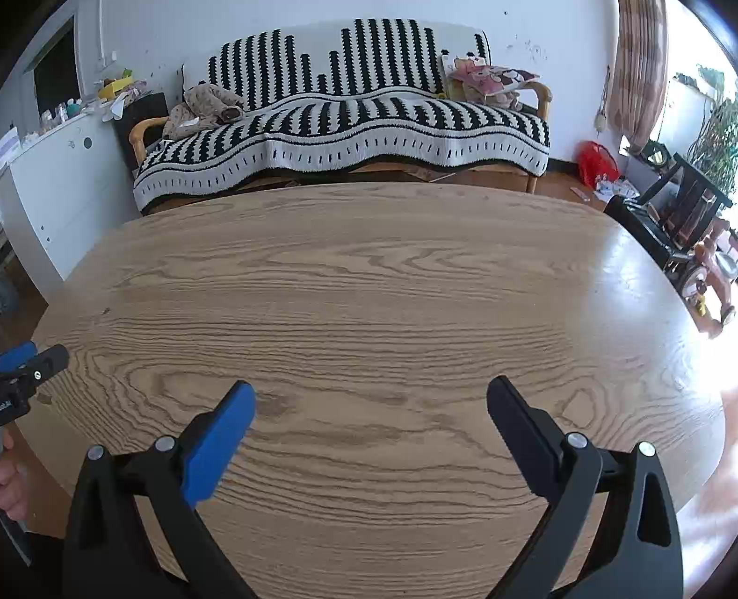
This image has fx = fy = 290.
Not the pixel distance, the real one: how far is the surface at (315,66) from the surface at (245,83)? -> 34.8 cm.
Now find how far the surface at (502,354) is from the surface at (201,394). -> 26.3 cm.
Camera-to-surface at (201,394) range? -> 20.9 cm.
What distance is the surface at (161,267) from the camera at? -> 33.7 cm.
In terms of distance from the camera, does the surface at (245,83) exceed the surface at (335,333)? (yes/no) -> Yes.
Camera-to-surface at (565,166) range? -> 161.5 cm.
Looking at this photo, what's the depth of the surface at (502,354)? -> 22.5 cm.
